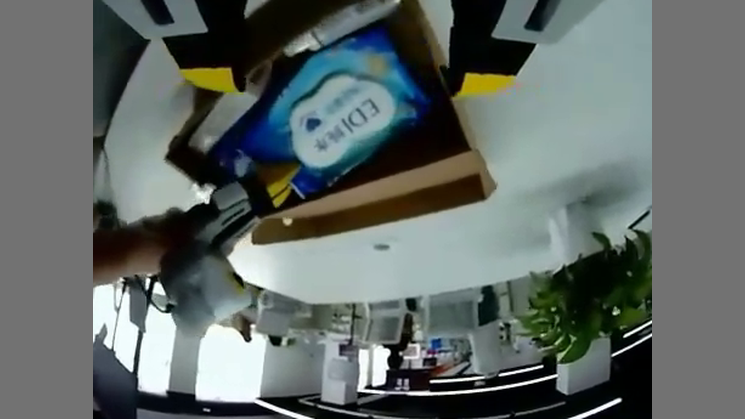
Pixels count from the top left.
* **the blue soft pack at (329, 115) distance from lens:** 0.226 m
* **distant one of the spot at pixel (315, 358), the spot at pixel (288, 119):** The spot at pixel (315, 358)
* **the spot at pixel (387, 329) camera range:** 2.468 m
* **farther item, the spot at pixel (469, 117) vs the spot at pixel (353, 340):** The spot at pixel (353, 340)
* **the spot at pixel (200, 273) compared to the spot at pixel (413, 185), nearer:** The spot at pixel (200, 273)
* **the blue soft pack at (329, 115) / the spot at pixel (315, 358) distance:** 6.519 m
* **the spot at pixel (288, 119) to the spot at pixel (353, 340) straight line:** 3.695 m
